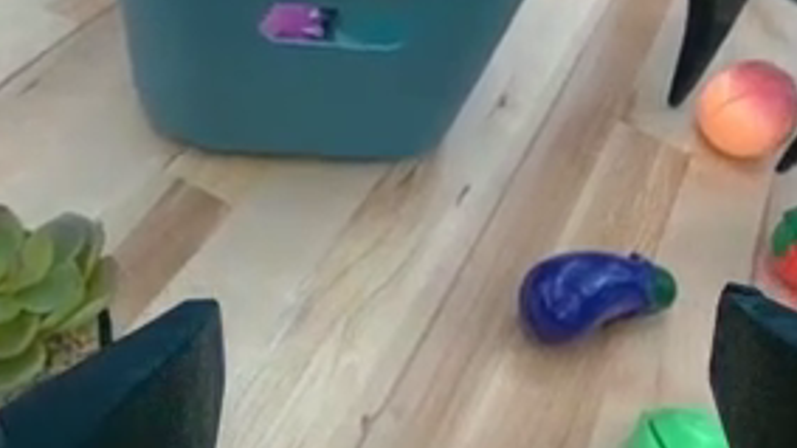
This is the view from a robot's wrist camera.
Would a ruler show the magenta toy vegetable as wider than 6.4 centimeters? Return a boolean.
false
how far away is the magenta toy vegetable from the camera in this shot
Tell me briefly.
Approximately 37.4 centimeters.
